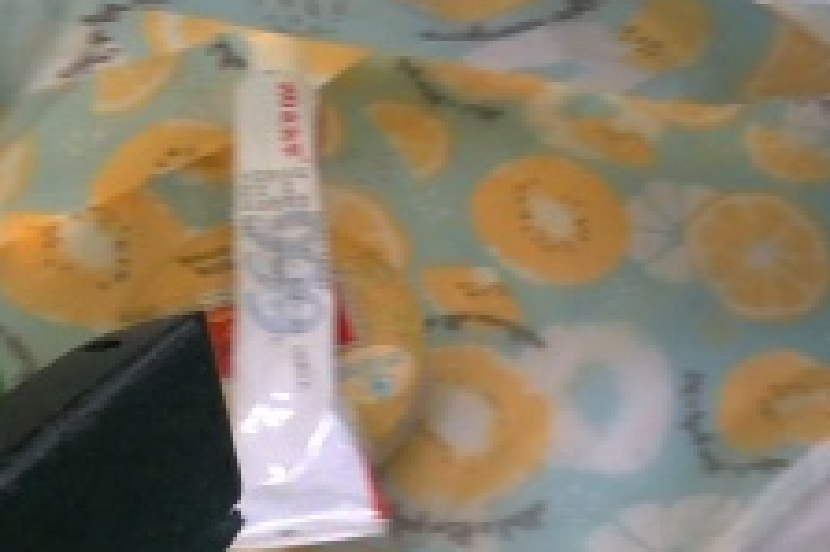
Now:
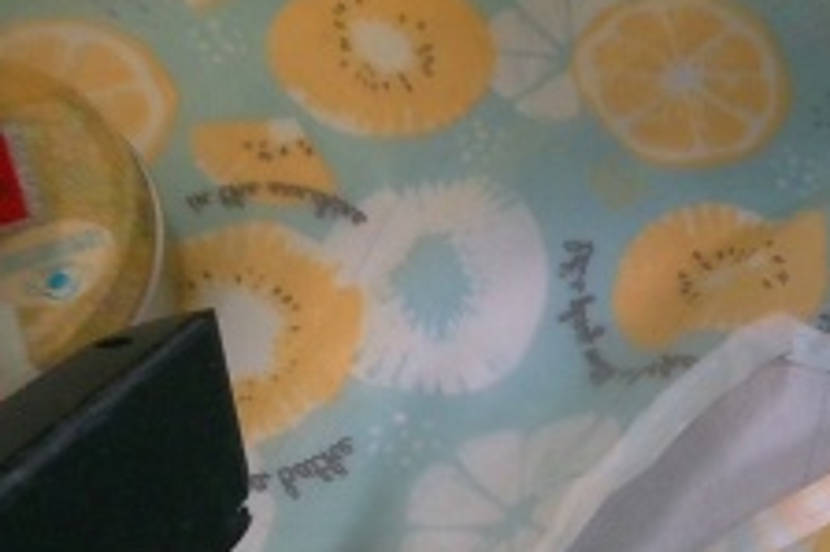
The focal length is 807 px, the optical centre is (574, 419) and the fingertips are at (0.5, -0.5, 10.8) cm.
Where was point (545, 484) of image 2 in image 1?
[689, 539]
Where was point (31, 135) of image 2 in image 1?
[353, 282]
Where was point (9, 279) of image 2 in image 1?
[349, 383]
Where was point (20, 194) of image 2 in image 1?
[348, 324]
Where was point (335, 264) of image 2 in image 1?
[525, 377]
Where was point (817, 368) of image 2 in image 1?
out of view
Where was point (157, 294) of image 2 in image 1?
[422, 394]
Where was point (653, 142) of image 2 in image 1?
[742, 302]
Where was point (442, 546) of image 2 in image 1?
out of view
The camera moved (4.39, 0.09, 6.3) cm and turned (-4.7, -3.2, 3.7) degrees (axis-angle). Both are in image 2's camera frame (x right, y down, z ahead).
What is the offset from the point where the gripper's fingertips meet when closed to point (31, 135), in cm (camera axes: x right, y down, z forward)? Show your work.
Match in image 1: (353, 282)
Lens distortion: small
Corrected for the turn = (353, 282) rotated by (4.7, 3.2, -3.7) degrees = (387, 229)
Shift in x = 387 - 31 = 356 px
Pixels from centre = 387 - 574 = -187 px
Depth = (focal length · move right - pixels from centre · move ahead) / shift = (807 · 4.39 - (-187) · 6.3) / 356 = (3542.73 - (-1178.1)) / 356 = 4720.83 / 356 = 13.3 cm
Right of the camera ≈ -9.1 cm
Down from the camera ≈ -4.7 cm
From the fingertips = (right, down, depth) - fingertips = (-9.1, -4.7, 13.3) - (0.5, -0.5, 10.8) = (-9.6, -4.2, 2.5) cm
Between the fingers? no
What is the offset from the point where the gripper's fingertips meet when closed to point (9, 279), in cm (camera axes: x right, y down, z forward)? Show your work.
Match in image 1: (349, 383)
Lens distortion: small
Corrected for the turn = (349, 383) rotated by (4.7, 3.2, -3.7) degrees = (392, 330)
Shift in x = 392 - 9 = 383 px
Pixels from centre = 392 - 574 = -182 px
Depth = (focal length · move right - pixels from centre · move ahead) / shift = (807 · 4.39 - (-182) · 6.3) / 383 = (3542.73 - (-1146.6)) / 383 = 4689.33 / 383 = 12.2 cm
Right of the camera = (x - centre x) · depth / focal length = (9 - 574) · 12.2 / 807 = -8.5 cm
Down from the camera = (y - centre y) · depth / focal length = (279 - 419) · 12.2 / 807 = -2.1 cm
From the fingertips = (right, down, depth) - fingertips = (-8.5, -2.1, 12.2) - (0.5, -0.5, 10.8) = (-9.0, -1.6, 1.4) cm
Between the fingers? no
